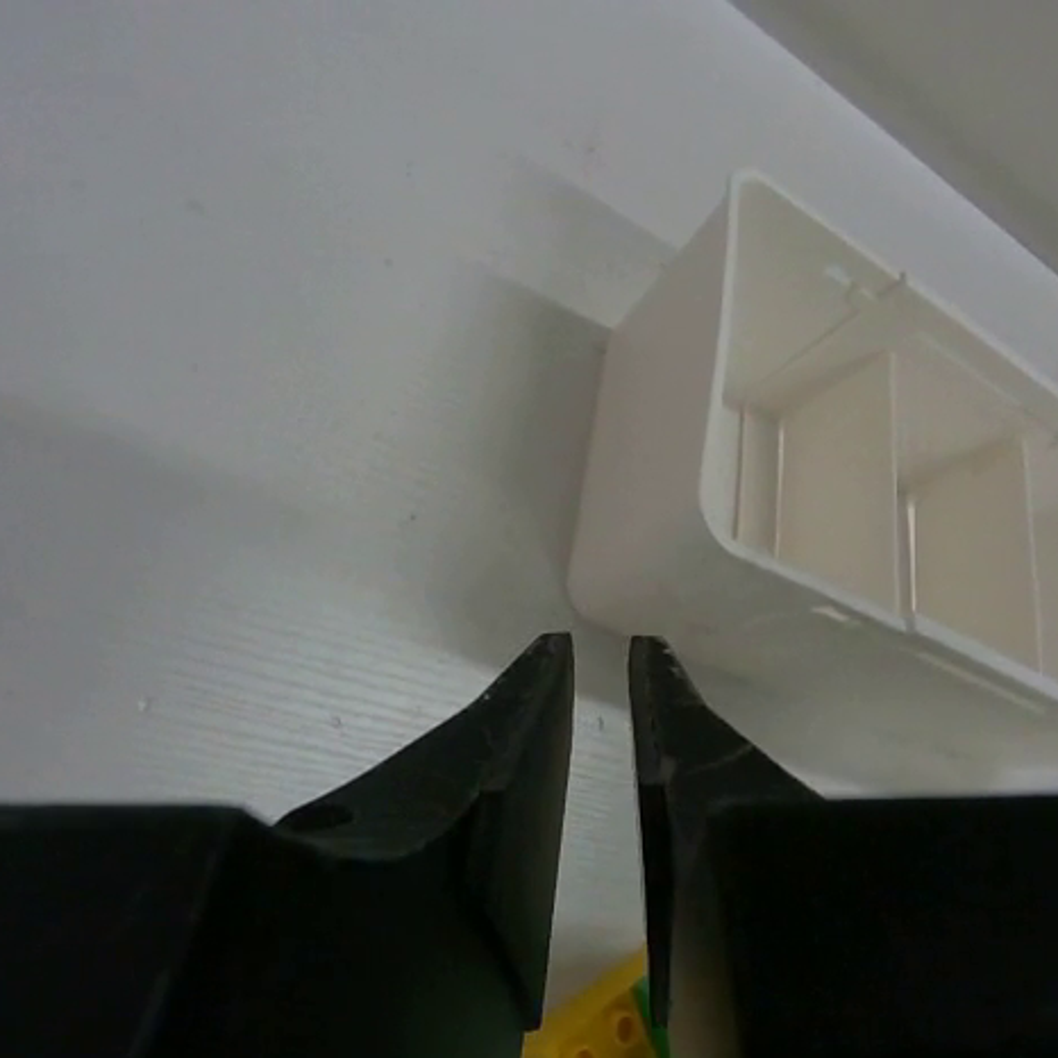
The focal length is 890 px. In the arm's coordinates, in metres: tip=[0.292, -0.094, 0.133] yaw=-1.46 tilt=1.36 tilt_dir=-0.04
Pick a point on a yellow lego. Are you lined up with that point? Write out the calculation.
Yellow lego: pixel (593, 1043)
Going straight down, the gripper lands at: (357, 776)
Gap right in the image ≈ 0.071 m
Gap up in the image ≈ -0.069 m
Image right, in the arm's axes = (cos(yaw), sin(yaw)) = (cos(-1.46), sin(-1.46)) = (0.111, -0.994)
Image up, in the arm's axes = (-sin(yaw), cos(yaw)) = (0.994, 0.111)
Move = gap right × image right + gap up × image up = 0.071 × (0.111, -0.994) + (-0.069) × (0.994, 0.111) = (-0.061, -0.078) m
New position = tip + move = (0.292, -0.094) + (-0.061, -0.078) = (0.231, -0.172) m
Distance to move = √((-0.061)² + (-0.078)²) = 0.099 m
Lined up (within 0.02 m)? 0.099 ≥ 0.02, so no
